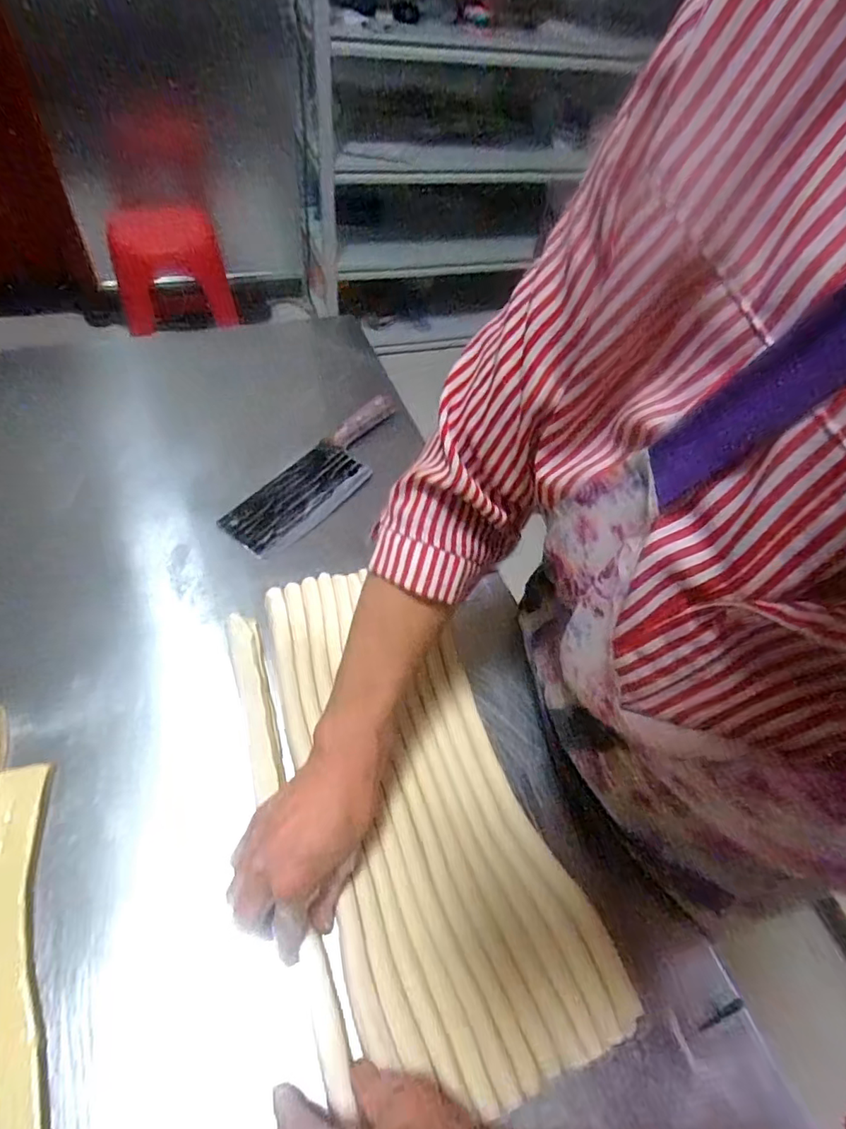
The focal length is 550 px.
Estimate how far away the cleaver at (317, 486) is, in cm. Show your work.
Edges: (229, 537), (395, 406)
Physical span ≈ 25.5 cm
Apparent span = √((395 - 229)² + (537 - 406)²) = 211 px
Distance = focal length · physical span / apparent span = 550 · 25.5 / 211 = 66.5 cm
